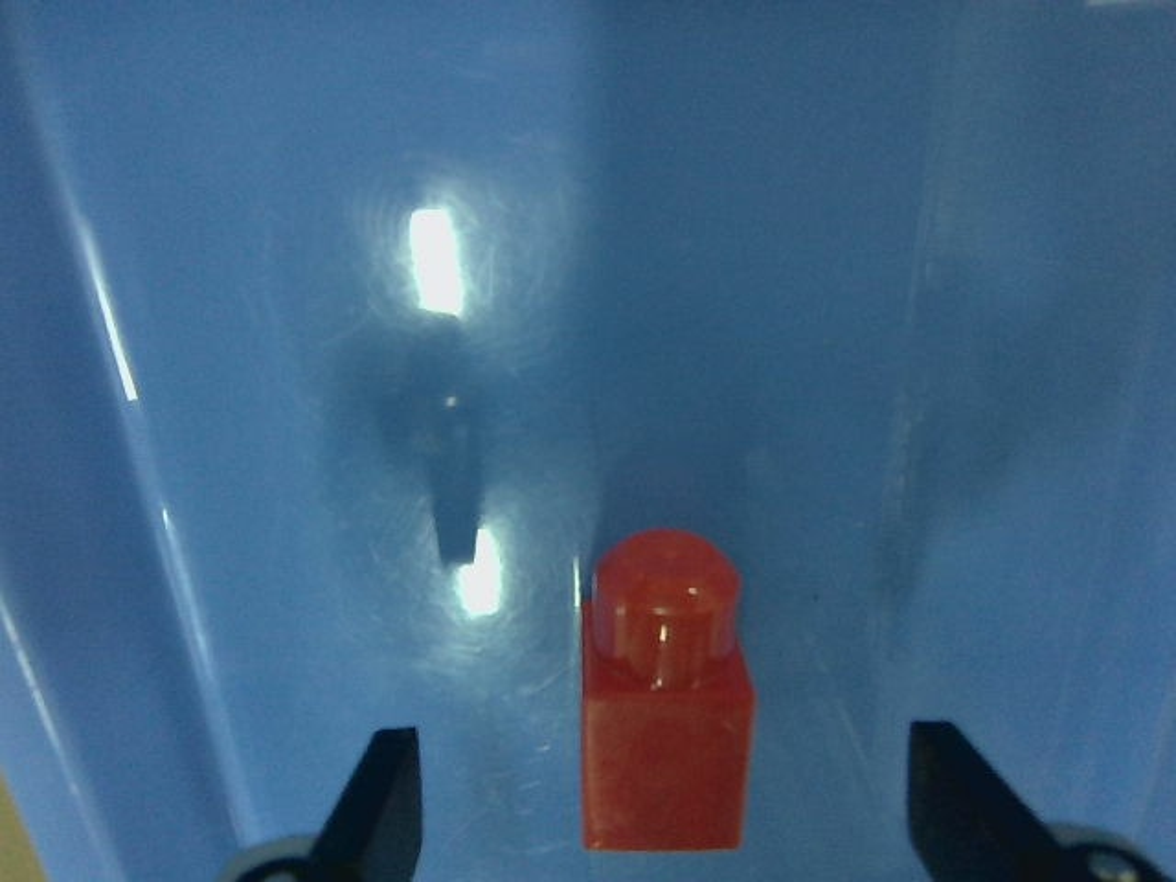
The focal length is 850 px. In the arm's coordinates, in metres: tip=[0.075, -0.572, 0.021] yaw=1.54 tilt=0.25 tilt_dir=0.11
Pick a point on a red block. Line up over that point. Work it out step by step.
Red block: pixel (667, 684)
Where the gripper would land: (659, 749)
Error right in the image ≈ 0.002 m
Error up in the image ≈ 0.016 m
Image right, in the arm's axes = (cos(yaw), sin(yaw)) = (cos(1.54), sin(1.54)) = (0.031, 1.000)
Image up, in the arm's axes = (-sin(yaw), cos(yaw)) = (-1.000, 0.031)
Move = error right × image right + error up × image up = 0.002 × (0.031, 1.000) + 0.016 × (-1.000, 0.031) = (-0.016, 0.002) m
Target = tip + move = (0.075, -0.572) + (-0.016, 0.002) = (0.059, -0.570) m
Length of the move = √((-0.016)² + 0.002²) = 0.016 m
Lined up before the move (within 0.02 m)? 0.016 < 0.02, so yes
